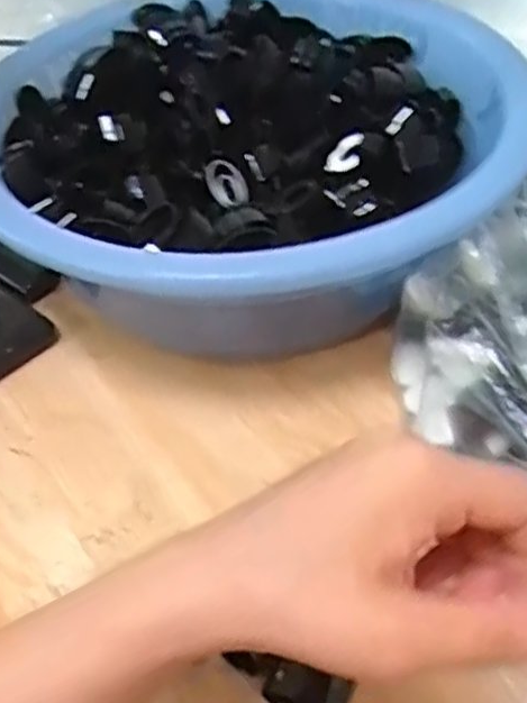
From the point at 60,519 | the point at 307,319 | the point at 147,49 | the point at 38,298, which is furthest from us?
the point at 147,49

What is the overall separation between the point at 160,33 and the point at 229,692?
47.6 centimetres

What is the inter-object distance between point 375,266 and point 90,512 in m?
0.199

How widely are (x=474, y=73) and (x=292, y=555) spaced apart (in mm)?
409

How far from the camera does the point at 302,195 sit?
1.661 ft

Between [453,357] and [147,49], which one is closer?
[453,357]

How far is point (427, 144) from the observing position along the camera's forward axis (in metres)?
0.507

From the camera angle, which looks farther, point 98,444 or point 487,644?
point 98,444

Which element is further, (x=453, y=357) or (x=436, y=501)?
(x=453, y=357)

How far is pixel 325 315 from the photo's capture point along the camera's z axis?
44.8 centimetres

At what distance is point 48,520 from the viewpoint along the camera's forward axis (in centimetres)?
40.4

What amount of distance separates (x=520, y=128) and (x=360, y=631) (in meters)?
0.322

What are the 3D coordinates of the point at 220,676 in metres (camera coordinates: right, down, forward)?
(-0.019, 0.142, 0.331)

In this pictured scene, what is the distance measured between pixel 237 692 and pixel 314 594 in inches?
5.52

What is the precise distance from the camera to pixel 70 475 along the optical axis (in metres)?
0.421

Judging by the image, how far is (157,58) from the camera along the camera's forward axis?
61.4 centimetres

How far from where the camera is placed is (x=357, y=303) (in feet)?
1.490

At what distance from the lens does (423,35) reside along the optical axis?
23.03 inches

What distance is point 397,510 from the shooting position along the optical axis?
8.70 inches

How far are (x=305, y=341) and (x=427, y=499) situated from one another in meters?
0.252

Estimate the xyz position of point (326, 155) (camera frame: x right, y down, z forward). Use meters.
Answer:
(0.043, -0.133, 0.546)

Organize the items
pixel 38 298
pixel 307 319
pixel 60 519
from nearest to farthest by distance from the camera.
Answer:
pixel 60 519 < pixel 307 319 < pixel 38 298

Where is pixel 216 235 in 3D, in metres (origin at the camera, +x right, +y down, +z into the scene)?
(-0.025, -0.060, 0.409)
